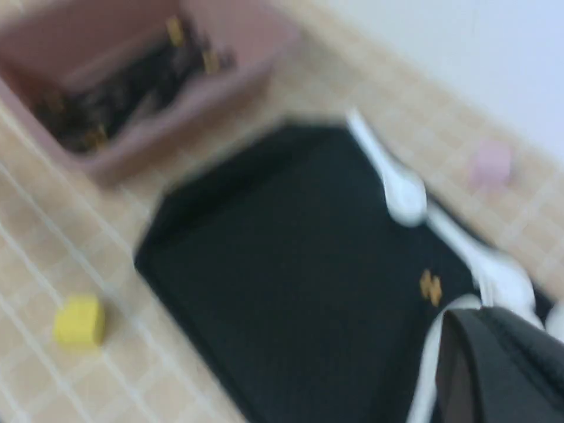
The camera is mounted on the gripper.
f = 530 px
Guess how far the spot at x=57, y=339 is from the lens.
18.2 inches

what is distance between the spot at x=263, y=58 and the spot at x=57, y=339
13.2 inches

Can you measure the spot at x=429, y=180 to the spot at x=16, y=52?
18.8 inches

